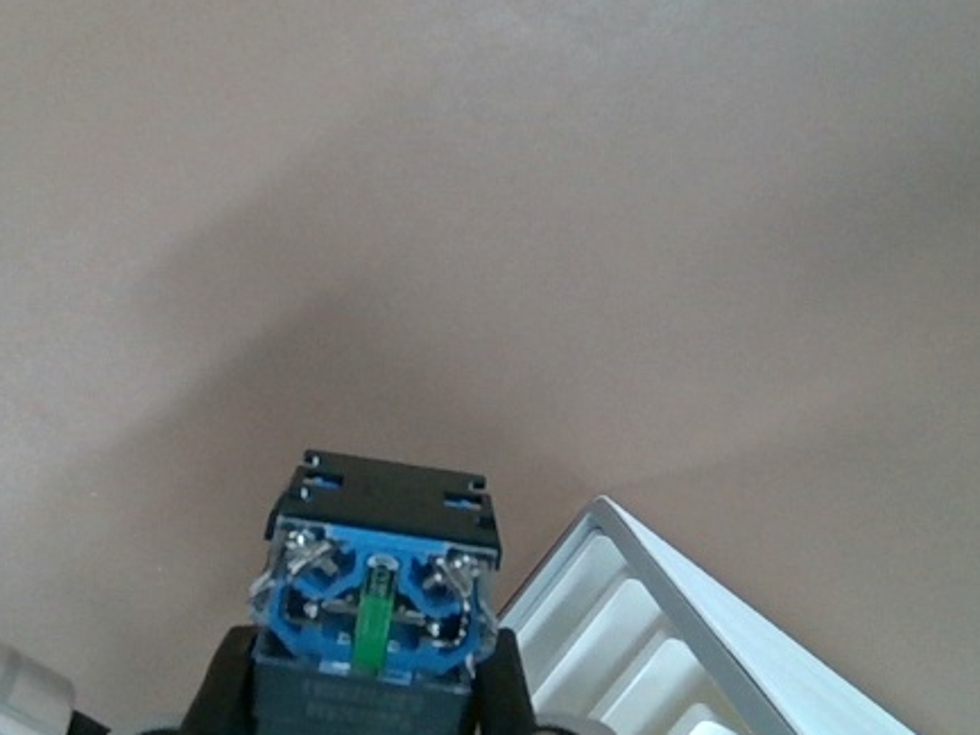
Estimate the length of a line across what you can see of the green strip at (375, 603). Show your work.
Actual size ≈ 1.7 cm
Edge pixels: (365, 673), (382, 559)
Size in pixels = √((382 - 365)² + (673 - 559)²) = 115 px
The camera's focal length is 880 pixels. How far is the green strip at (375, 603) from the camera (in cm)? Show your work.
Distance from the camera = focal length × actual size / size in pixels = 880 × 1.7 / 115 = 13.0 cm
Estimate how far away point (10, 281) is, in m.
0.48
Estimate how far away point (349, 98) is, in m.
0.47
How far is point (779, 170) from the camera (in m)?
0.48
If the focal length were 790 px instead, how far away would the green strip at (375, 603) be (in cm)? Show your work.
Distance from the camera = focal length × actual size / size in pixels = 790 × 1.7 / 115 = 11.7 cm
